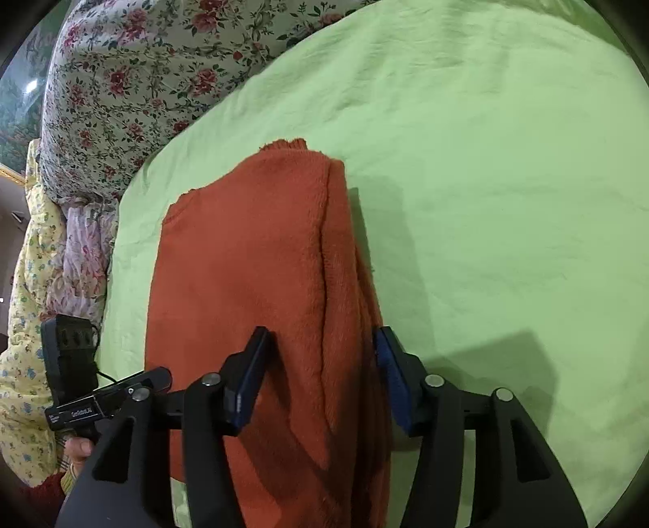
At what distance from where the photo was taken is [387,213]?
0.129 metres

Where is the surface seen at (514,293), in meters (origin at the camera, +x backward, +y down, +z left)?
(-0.082, 0.012, -0.083)

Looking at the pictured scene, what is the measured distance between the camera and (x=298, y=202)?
4.84 inches

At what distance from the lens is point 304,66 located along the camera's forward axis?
0.596 feet

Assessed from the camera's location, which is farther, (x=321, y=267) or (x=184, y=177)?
(x=184, y=177)

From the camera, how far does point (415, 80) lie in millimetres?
131

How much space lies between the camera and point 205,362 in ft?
0.452

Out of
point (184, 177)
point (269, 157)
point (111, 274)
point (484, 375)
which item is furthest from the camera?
point (111, 274)

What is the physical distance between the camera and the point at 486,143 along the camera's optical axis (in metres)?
0.101

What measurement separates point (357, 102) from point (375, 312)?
151 mm

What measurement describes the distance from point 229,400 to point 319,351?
44 millimetres

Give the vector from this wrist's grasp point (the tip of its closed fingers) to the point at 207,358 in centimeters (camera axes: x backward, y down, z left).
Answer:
(-0.8, 2.2, 7.3)

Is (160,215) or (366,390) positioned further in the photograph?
(160,215)

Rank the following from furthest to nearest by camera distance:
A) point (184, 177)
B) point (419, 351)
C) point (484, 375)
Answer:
1. point (184, 177)
2. point (419, 351)
3. point (484, 375)

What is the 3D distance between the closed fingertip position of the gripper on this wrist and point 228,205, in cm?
10.3

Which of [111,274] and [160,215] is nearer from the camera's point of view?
[160,215]

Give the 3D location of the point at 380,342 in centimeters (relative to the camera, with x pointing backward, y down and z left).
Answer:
(-10.1, 3.3, -2.5)

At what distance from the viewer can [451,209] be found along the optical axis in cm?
10.8

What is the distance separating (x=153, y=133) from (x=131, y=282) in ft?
0.871

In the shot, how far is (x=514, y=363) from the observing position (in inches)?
2.97

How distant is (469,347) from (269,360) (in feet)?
0.298

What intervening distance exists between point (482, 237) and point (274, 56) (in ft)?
0.910

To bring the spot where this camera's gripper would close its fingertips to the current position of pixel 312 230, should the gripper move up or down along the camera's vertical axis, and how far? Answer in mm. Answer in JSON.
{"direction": "up", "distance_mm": 53}

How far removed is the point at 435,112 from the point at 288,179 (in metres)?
0.102

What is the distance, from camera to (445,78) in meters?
0.118

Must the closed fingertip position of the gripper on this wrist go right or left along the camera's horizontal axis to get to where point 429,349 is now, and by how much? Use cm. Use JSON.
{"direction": "right", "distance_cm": 4.8}

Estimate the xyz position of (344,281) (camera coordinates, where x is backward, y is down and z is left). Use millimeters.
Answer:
(-108, 7, -10)
